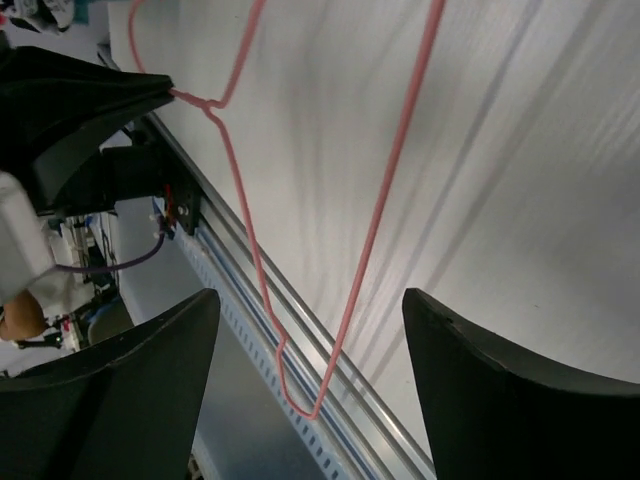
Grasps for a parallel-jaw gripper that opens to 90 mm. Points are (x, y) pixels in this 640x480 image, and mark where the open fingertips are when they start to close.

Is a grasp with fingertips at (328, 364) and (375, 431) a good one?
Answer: No

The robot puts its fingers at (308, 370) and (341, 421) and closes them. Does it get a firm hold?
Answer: Yes

